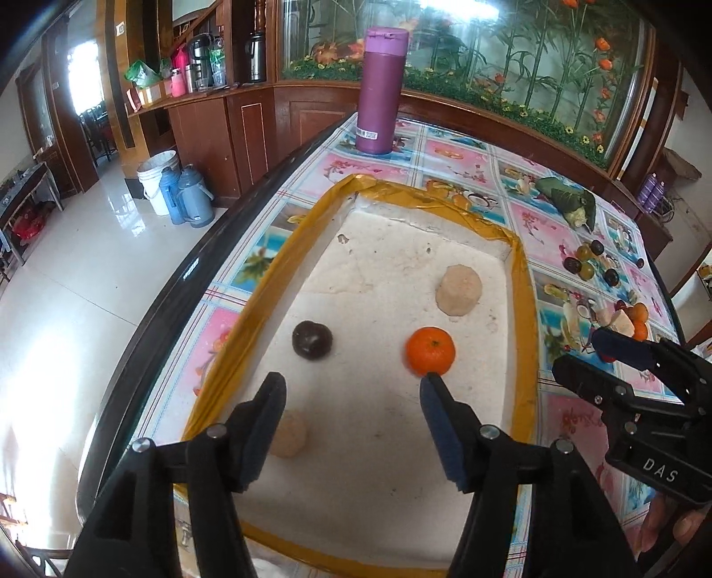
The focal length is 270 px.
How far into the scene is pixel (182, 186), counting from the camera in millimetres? 1142
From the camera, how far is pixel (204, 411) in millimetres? 124
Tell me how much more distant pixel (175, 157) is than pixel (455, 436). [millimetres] 1133
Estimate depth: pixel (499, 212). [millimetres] 325
